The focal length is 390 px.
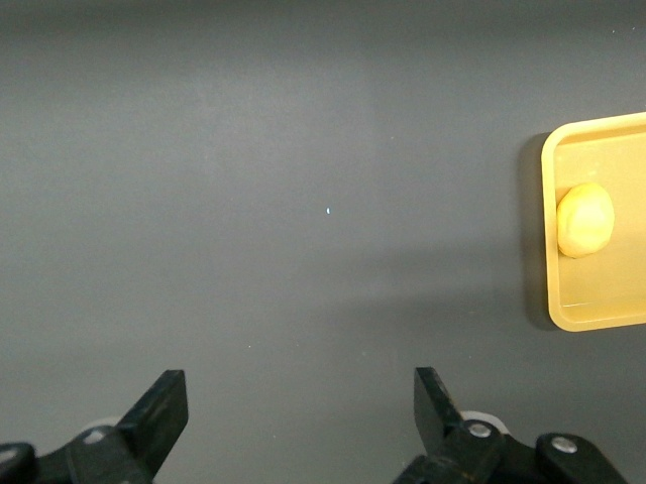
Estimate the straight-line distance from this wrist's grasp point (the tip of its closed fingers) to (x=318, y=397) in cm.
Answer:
42.5

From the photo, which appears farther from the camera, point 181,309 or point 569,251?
point 181,309

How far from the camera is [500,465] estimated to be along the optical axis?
0.096 metres

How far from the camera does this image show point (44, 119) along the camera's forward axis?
499 millimetres

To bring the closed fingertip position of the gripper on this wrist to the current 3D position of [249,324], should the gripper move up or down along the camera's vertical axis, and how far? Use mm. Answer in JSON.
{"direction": "down", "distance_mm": 46}

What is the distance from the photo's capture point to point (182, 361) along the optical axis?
55.4cm

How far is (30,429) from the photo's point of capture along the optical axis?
1.897ft

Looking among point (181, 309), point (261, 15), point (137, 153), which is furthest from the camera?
point (181, 309)

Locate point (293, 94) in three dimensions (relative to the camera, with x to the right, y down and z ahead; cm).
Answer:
(-4.1, -19.0, 48.8)

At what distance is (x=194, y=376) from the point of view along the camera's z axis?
558 millimetres

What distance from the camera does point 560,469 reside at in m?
0.089

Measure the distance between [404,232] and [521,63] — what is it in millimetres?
251

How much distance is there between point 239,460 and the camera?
1.903 feet

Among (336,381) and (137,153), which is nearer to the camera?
(137,153)

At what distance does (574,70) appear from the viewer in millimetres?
475

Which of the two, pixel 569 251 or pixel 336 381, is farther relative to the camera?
pixel 336 381

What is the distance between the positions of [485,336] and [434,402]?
46.1cm

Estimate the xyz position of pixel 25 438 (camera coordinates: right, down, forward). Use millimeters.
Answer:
(-449, 287, 581)

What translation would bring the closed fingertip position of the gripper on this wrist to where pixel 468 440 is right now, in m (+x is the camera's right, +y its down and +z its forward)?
(0.048, -0.011, -0.062)

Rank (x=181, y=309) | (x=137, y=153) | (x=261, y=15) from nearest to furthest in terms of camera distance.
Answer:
(x=261, y=15), (x=137, y=153), (x=181, y=309)

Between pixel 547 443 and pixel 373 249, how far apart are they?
0.423 metres

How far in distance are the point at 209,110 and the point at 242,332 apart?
298 mm

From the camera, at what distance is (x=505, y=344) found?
540 mm

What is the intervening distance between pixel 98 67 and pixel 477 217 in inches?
20.46

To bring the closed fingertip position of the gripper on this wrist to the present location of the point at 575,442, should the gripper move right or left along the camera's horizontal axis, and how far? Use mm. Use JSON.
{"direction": "right", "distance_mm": 73}

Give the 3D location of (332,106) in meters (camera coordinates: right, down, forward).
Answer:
(0.008, -0.176, 0.489)

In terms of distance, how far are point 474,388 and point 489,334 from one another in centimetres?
8.3
